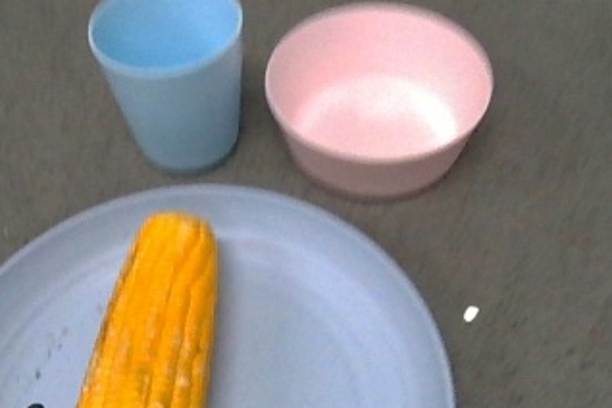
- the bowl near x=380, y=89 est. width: 12 centimeters
